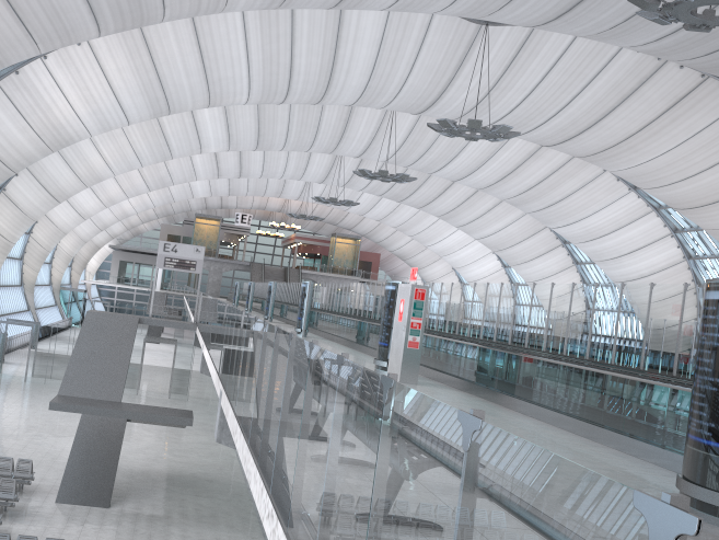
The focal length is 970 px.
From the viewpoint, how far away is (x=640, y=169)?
52332 millimetres

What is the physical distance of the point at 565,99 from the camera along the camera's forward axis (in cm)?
4755

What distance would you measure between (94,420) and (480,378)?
1670 centimetres

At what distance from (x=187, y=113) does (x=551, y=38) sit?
2589 cm

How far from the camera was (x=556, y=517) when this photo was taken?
1.86 m

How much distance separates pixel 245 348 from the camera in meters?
9.81

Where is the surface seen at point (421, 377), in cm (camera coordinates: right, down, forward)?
(128, 221, 2015)

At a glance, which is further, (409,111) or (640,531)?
(409,111)

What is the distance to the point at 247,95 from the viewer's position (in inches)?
1910

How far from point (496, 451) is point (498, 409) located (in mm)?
13104

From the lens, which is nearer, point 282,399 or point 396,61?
point 282,399

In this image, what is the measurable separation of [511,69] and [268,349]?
40430mm

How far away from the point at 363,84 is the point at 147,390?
68.4ft

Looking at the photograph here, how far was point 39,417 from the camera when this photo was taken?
128 ft

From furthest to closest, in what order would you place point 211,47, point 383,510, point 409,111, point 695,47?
1. point 409,111
2. point 211,47
3. point 695,47
4. point 383,510

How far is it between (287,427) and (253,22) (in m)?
38.6

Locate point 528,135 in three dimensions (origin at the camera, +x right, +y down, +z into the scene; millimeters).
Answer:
(8985, -7210, 52853)

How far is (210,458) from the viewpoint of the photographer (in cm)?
3538

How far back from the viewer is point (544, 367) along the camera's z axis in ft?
47.7

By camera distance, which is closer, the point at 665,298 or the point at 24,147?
the point at 665,298

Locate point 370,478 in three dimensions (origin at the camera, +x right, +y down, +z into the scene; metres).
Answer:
(0.04, 0.74, 3.45)

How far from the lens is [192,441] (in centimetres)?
3844

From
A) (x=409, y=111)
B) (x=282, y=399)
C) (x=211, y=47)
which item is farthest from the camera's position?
(x=409, y=111)
